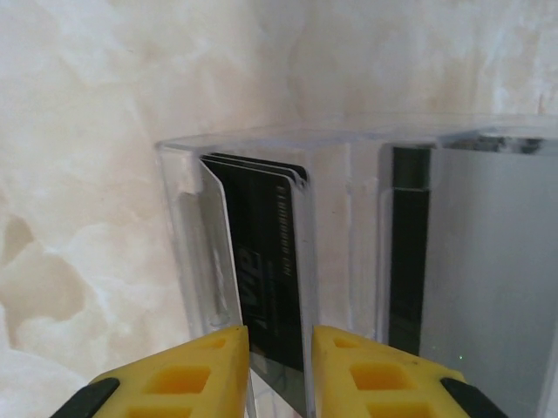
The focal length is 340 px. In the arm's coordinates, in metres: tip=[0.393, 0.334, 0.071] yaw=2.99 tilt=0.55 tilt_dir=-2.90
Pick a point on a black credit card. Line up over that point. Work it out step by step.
Black credit card: at (275, 262)
Where the gripper would land: (255, 314)
Gap right in the picture ≈ 0.004 m
Gap up in the picture ≈ 0.020 m
Picture right, in the arm's axes = (cos(yaw), sin(yaw)) = (cos(2.99), sin(2.99)) = (-0.989, 0.151)
Picture up, in the arm's axes = (-sin(yaw), cos(yaw)) = (-0.151, -0.989)
Move = gap right × picture right + gap up × picture up = 0.004 × (-0.989, 0.151) + 0.020 × (-0.151, -0.989) = (-0.007, -0.019) m
Goal = tip + move = (0.393, 0.334) + (-0.007, -0.019) = (0.386, 0.315) m
Length of the move = √((-0.007)² + (-0.019)²) = 0.02025 m
Lined up to begin with (within 0.02 m)? 0.02025 ≥ 0.02, so no
